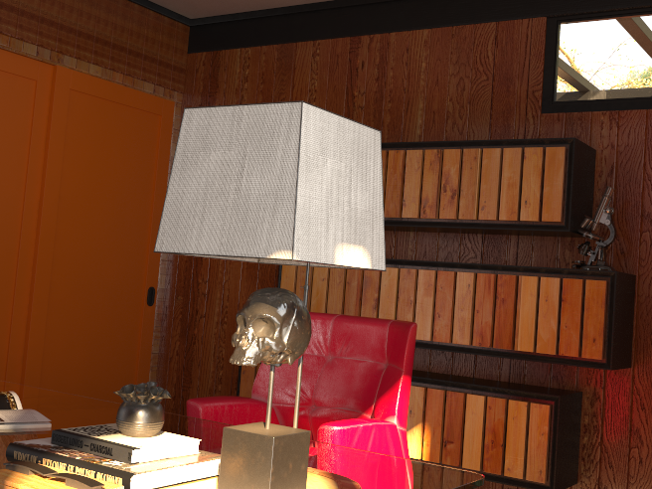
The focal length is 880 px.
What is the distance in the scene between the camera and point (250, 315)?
1.63 metres

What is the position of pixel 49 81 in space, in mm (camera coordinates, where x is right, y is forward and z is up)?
(-1405, 4478, 831)

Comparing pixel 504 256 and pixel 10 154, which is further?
pixel 10 154

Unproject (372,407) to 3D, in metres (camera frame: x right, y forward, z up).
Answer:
(0.16, 3.06, -0.56)

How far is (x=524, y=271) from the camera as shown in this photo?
369 cm

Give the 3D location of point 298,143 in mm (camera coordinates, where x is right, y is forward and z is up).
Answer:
(-46, 1493, 171)

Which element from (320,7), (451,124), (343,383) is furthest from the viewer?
(320,7)

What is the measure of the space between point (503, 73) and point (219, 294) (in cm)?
199

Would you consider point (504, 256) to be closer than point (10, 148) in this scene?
Yes

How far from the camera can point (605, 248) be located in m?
3.61

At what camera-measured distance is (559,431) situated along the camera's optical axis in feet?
11.7

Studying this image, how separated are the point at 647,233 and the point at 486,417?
1.03 m

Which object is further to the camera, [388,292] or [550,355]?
[388,292]

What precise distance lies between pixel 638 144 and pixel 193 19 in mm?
2741

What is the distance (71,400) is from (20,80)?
213 cm

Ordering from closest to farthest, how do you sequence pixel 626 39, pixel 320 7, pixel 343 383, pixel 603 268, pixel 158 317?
pixel 343 383 → pixel 603 268 → pixel 626 39 → pixel 320 7 → pixel 158 317

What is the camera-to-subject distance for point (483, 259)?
4.11 m

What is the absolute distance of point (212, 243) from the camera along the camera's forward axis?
156cm

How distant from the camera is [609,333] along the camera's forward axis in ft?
11.4

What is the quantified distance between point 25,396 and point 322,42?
2629mm

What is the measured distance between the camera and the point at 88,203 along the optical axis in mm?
4704

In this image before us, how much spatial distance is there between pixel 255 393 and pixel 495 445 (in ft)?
3.67

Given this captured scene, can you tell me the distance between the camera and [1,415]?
90.8 inches
